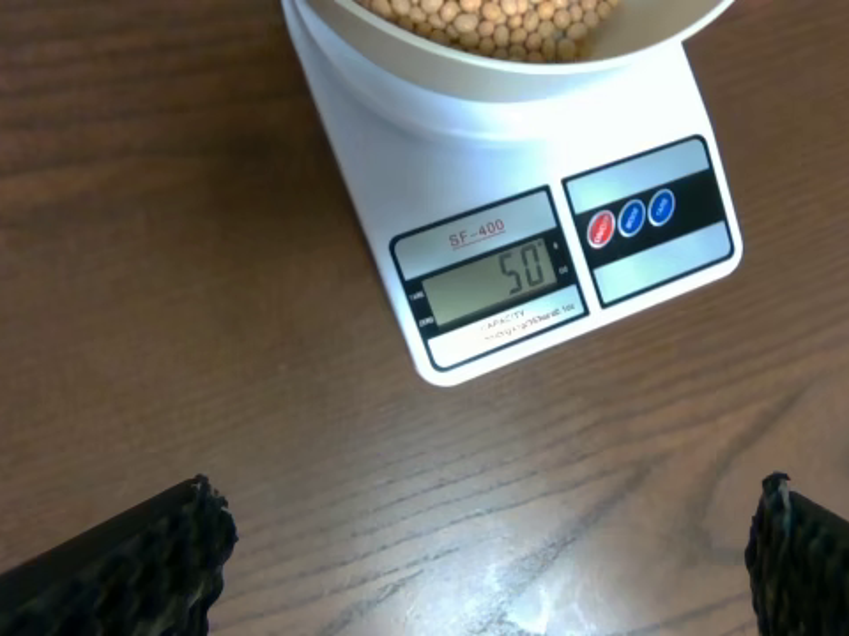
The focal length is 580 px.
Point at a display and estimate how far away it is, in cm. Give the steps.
Pixel: (503, 276)
Opposite edges: (430, 303), (548, 260)
Size in pixels = √((548 - 430)² + (303 - 260)²) = 126 px
Actual size ≈ 5.0 cm
Depth = focal length × actual size / size in pixels = 580 × 5.0 / 126 = 23.0 cm
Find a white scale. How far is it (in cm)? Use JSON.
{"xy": [547, 205], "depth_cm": 22.8}
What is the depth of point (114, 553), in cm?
7.2
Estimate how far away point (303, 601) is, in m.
0.224
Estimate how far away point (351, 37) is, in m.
0.161
